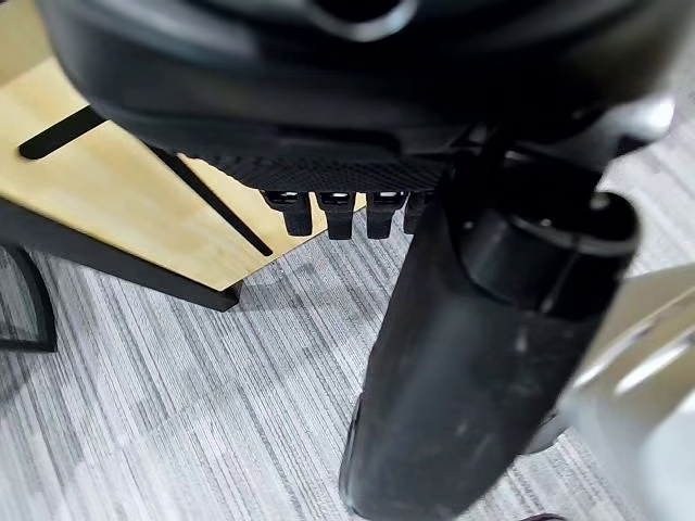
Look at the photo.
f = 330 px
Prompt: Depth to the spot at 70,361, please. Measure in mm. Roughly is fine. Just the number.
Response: 705

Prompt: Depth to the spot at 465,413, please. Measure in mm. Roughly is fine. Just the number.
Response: 63

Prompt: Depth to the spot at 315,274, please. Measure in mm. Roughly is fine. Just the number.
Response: 702

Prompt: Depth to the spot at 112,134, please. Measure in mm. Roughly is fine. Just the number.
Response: 265

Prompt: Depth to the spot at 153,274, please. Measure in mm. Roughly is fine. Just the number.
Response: 460

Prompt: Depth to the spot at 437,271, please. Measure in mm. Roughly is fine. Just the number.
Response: 55

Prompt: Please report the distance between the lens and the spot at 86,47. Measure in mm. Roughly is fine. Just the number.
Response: 44

